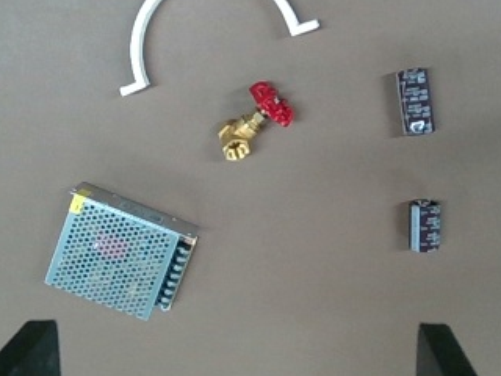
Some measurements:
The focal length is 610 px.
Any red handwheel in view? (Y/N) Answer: Y
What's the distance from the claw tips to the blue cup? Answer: Can't see any blue cup
